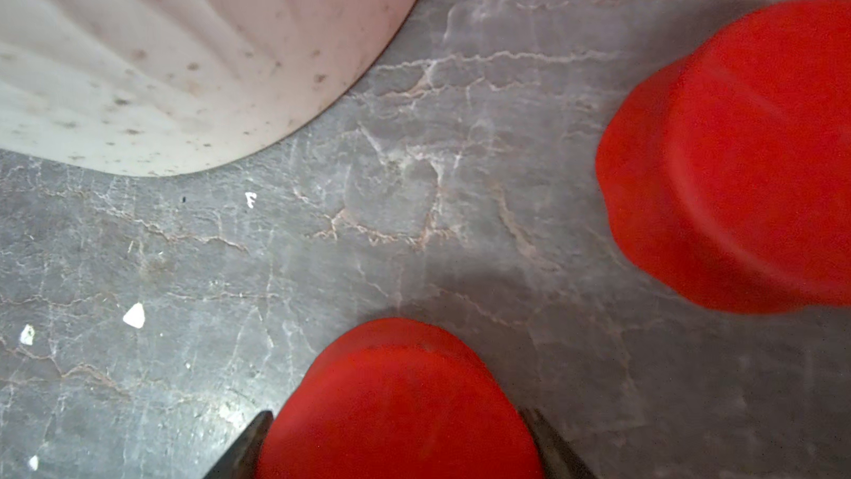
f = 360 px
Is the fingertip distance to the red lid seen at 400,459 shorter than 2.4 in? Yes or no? yes
